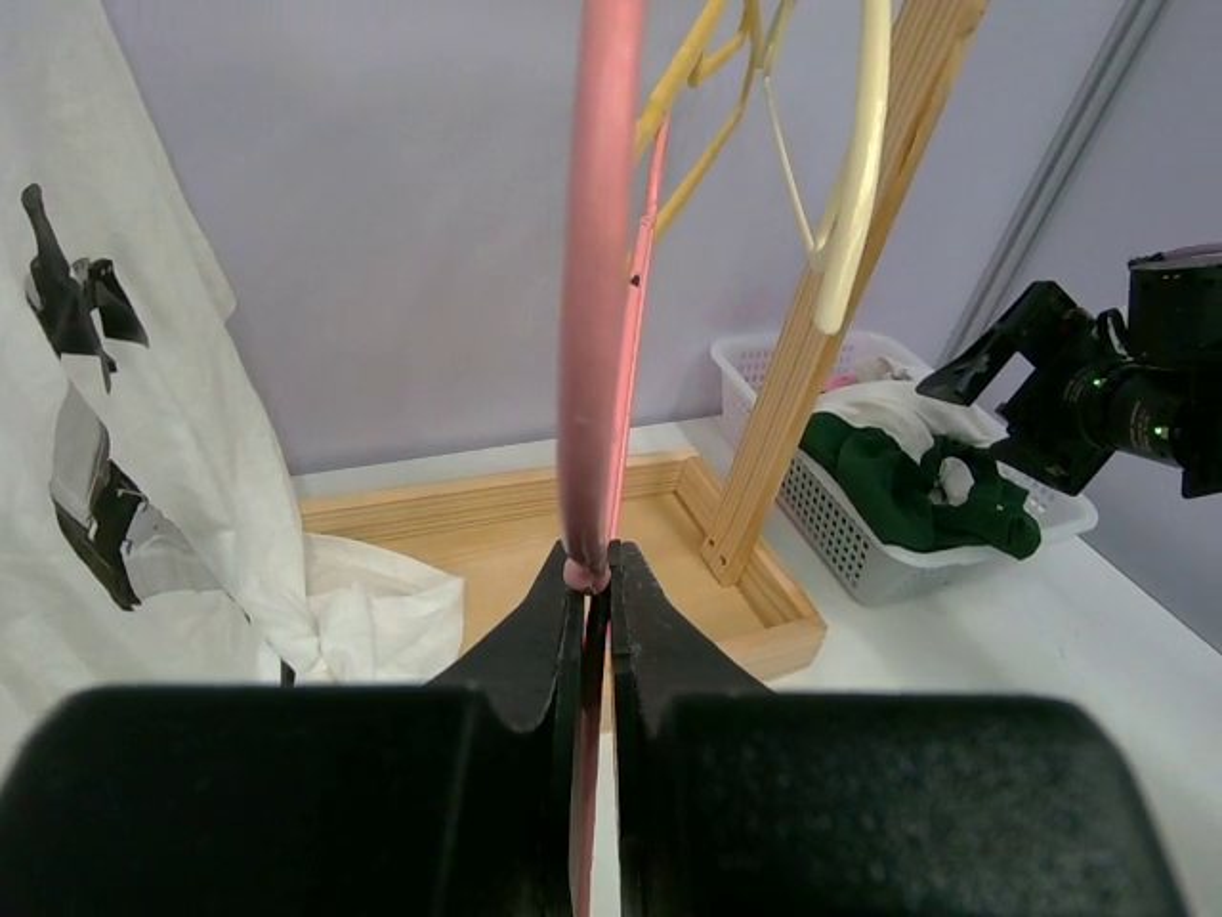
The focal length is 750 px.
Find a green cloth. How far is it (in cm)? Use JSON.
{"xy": [888, 488], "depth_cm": 61.2}
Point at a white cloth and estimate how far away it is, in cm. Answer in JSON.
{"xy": [188, 434], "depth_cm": 45.3}
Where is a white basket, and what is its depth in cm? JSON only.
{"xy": [875, 572], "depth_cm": 63.9}
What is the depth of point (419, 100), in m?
0.531
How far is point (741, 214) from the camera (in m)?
0.723
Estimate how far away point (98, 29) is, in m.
0.384
